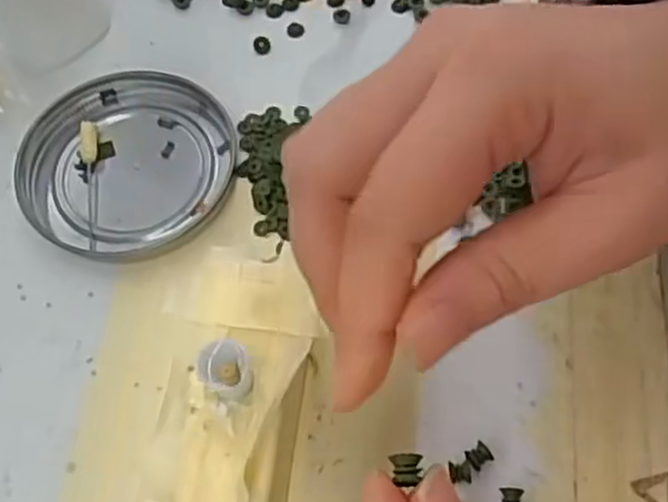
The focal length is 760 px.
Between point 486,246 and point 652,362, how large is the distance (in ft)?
0.370

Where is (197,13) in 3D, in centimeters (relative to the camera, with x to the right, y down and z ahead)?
(-5.7, -10.0, 33.3)

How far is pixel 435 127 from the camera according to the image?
0.504 feet

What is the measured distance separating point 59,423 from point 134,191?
8.9cm

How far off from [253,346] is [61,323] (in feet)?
0.275

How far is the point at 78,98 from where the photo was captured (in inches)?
12.08

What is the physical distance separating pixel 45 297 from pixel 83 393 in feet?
0.129

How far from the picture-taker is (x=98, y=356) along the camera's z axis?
265 mm

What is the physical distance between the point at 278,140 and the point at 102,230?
0.072 m

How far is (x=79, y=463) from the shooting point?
0.817 feet

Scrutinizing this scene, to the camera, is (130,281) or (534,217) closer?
(534,217)

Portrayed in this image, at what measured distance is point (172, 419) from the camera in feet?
0.722

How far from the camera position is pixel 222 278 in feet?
0.778

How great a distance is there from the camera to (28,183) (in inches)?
11.45

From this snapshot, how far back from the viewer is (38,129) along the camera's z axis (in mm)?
300

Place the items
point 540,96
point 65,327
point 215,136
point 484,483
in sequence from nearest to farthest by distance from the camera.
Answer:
point 540,96, point 484,483, point 65,327, point 215,136

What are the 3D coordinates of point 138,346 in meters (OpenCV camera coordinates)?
(-0.066, 0.033, 0.265)

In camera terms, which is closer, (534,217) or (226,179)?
(534,217)

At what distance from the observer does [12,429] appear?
0.256 meters

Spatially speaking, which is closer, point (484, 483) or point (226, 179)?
point (484, 483)

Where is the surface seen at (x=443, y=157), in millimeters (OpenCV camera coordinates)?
(22, -19, 154)

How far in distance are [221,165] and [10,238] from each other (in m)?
0.081

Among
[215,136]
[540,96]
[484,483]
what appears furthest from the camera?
[215,136]
